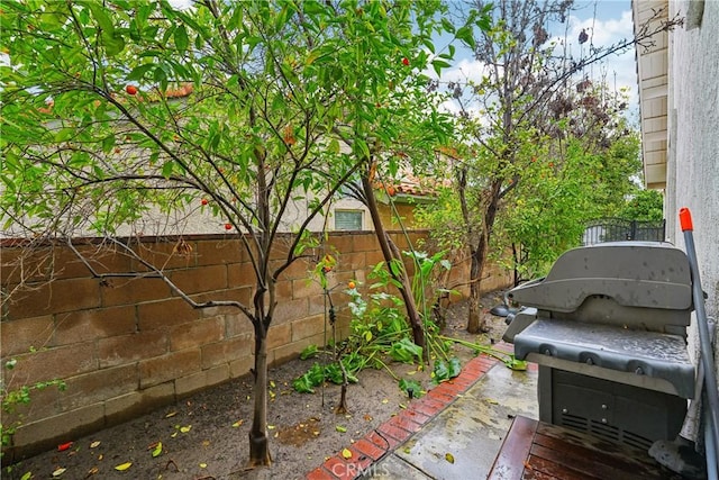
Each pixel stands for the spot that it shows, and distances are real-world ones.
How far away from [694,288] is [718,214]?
0.41 metres

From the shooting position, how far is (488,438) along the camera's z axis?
2.53 meters

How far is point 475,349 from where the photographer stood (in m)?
4.28

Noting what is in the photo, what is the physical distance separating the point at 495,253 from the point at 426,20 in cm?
428

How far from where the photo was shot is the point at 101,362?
257 cm

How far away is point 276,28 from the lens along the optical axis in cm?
136

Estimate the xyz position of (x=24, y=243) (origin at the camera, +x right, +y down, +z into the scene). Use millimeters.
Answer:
(-2218, 22, 2207)

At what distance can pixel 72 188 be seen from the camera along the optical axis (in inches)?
71.0

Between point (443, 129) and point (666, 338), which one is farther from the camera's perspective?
point (443, 129)

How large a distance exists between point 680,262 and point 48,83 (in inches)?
110

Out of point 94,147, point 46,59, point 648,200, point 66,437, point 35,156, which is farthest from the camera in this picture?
point 648,200

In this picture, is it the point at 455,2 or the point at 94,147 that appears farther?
the point at 455,2

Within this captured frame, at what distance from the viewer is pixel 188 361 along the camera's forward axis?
9.97ft

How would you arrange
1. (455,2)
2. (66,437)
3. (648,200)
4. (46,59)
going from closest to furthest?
1. (46,59)
2. (66,437)
3. (455,2)
4. (648,200)

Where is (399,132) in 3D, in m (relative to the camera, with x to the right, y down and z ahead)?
(0.26, -0.71, 2.18)

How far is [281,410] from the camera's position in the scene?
294 cm

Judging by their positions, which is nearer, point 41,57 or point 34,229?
point 41,57

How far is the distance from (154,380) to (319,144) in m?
2.42

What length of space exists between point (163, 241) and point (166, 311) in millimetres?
617

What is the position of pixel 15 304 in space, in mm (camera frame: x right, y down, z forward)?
(-2285, 425, 2215)

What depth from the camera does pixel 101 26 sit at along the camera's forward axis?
1.08 meters

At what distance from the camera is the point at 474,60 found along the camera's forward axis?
5.20m

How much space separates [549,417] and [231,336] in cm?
276
